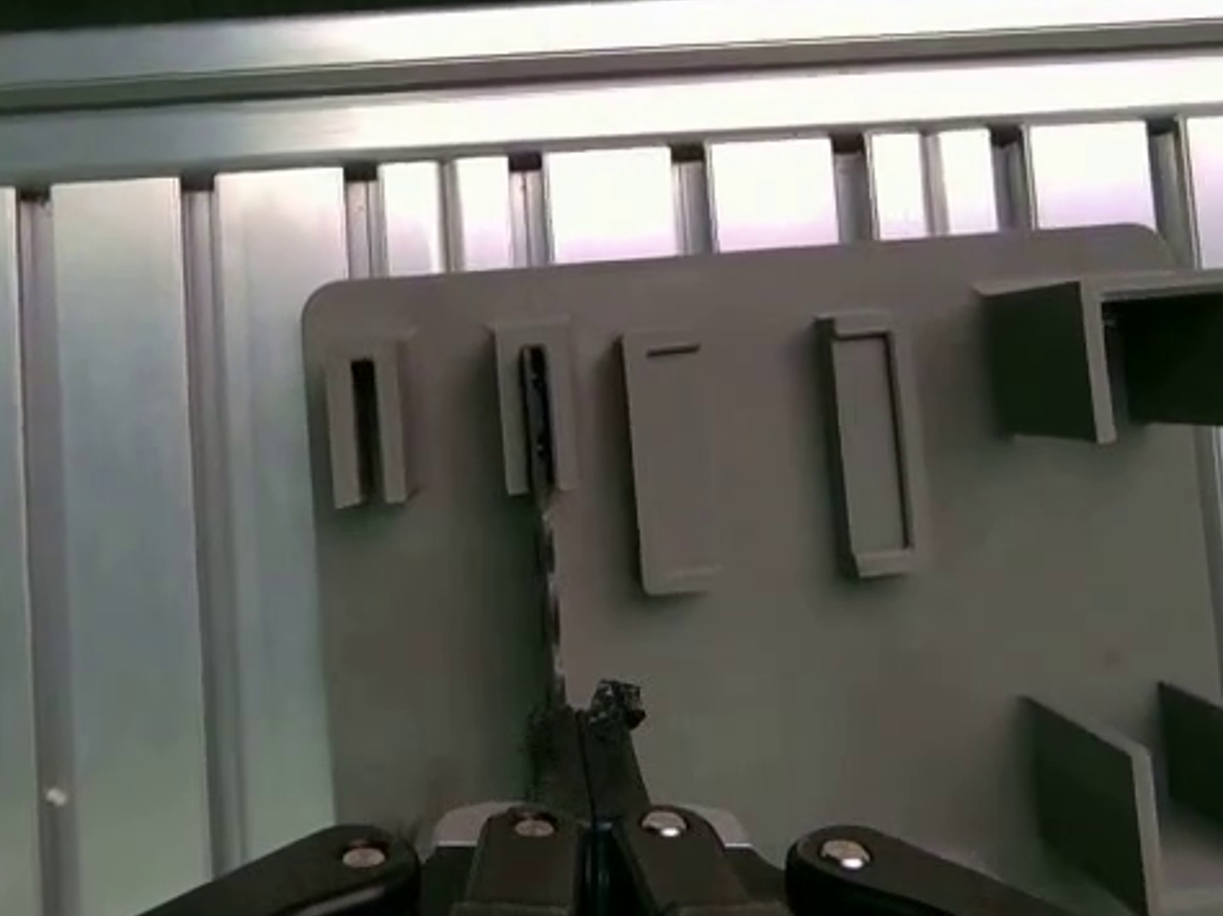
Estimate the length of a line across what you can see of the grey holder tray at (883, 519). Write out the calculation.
True span ≈ 21.6 cm
Edge pixels: (323, 628), (1221, 568)
Span in the image = √((1221 − 323)² + (628 − 568)²) = 900 px
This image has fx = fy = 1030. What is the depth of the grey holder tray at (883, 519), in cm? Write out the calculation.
Distance from the camera = focal length × true span ÷ span in the image = 1030 × 21.6 ÷ 900 = 24.7 cm
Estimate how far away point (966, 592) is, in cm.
23.7
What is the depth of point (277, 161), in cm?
24.7
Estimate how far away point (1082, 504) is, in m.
0.240
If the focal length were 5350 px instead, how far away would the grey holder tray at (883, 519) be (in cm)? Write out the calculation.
Distance from the camera = focal length × true span ÷ span in the image = 5350 × 21.6 ÷ 900 = 128.4 cm
